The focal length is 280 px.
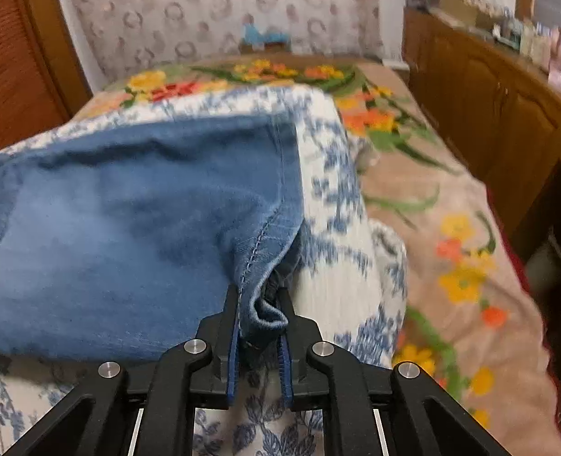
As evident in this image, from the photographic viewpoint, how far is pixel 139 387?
61mm

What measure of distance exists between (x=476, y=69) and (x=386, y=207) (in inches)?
40.89

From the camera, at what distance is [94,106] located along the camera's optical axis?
3.167 ft

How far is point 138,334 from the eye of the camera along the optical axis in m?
0.124

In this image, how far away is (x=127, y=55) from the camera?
1591 millimetres

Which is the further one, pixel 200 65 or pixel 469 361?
pixel 200 65

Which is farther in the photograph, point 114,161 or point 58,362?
point 114,161

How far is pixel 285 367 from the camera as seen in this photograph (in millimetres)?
75

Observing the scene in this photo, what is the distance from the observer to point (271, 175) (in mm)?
190

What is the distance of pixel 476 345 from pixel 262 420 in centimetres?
39.8

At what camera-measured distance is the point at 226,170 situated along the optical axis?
0.679 feet

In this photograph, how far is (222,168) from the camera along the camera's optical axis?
0.688 ft

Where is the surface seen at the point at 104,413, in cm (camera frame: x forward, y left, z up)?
(4.6, 4.0, -4.5)

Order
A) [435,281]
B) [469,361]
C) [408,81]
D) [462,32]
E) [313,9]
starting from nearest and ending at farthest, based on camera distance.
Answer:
[469,361]
[435,281]
[462,32]
[313,9]
[408,81]

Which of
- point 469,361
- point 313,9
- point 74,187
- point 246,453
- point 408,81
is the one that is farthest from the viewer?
point 408,81

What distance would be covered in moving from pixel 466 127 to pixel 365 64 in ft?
1.943

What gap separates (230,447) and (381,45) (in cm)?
216.3

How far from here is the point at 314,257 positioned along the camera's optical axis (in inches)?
6.91

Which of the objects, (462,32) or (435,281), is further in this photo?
(462,32)

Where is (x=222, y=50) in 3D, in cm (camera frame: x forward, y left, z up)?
(167.2, 38.8, 125.4)

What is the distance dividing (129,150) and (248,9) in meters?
1.830

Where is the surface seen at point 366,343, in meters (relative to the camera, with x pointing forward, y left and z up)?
(0.140, -0.048, -0.063)

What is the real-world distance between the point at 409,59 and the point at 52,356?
2208 mm
